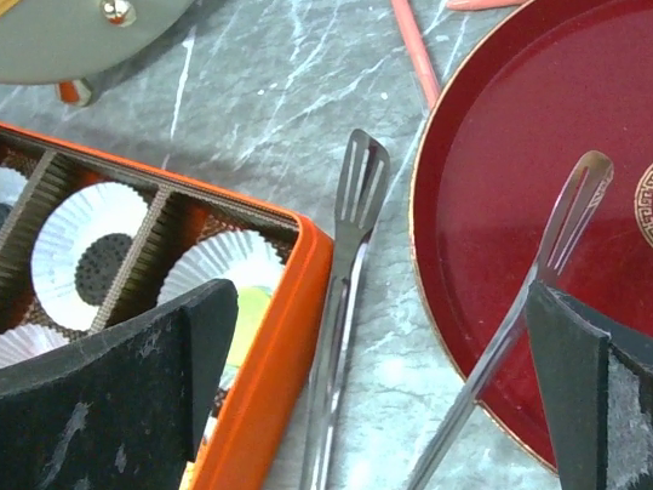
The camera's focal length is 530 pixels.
which one is more distant the spot at (593, 317) or the spot at (591, 191)
Answer:
The spot at (591, 191).
how about the spot at (573, 123), is it farther than 21 centimeters from the camera
Answer:
Yes.
So which is further, the spot at (310, 393) or the spot at (288, 157)?
Answer:
The spot at (288, 157).
